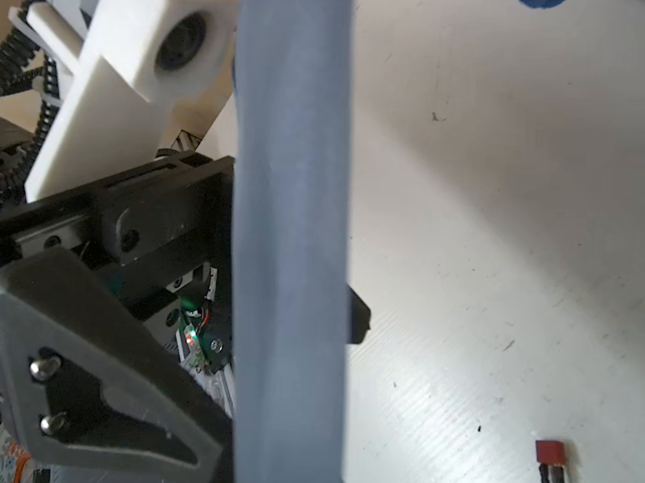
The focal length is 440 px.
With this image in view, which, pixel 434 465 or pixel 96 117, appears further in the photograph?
pixel 434 465

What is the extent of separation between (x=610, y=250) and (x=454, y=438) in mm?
140

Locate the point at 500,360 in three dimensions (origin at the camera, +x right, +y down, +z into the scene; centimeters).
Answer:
(10.8, 6.8, 29.4)

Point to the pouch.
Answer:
(292, 174)

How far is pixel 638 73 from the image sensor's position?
286 millimetres

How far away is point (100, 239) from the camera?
14.7 centimetres

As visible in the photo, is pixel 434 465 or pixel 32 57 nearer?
pixel 32 57

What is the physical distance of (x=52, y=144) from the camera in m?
0.130

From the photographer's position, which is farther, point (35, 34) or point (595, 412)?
point (595, 412)

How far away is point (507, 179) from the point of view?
32.1 centimetres

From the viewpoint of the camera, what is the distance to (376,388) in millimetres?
344

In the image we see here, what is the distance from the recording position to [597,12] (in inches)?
12.25

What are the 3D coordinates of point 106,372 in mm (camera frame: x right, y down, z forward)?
(-62, 35, 118)

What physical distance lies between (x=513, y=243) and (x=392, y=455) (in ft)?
0.523

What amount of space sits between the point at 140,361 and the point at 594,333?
24.8 cm

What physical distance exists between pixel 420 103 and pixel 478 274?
151 mm

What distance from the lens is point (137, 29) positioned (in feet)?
0.344

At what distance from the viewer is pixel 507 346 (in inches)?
11.57
